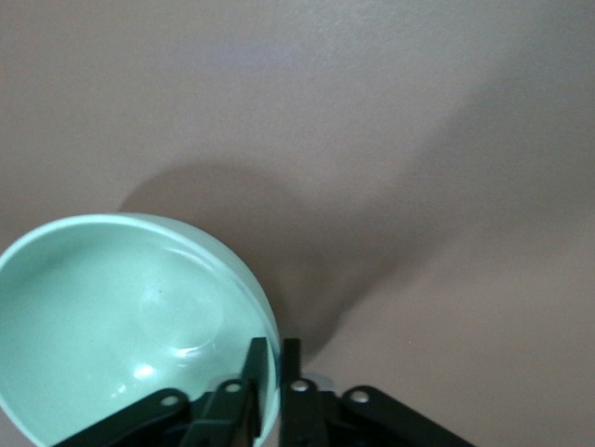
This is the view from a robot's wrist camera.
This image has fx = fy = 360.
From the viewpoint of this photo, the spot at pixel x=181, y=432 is 105 mm away.
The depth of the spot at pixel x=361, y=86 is 167 mm.
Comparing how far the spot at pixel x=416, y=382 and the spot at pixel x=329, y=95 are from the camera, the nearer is the spot at pixel x=329, y=95.
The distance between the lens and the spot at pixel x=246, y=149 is 180 mm.
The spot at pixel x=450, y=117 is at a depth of 167 mm.
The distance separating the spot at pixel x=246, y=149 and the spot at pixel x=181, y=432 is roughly 124 mm.
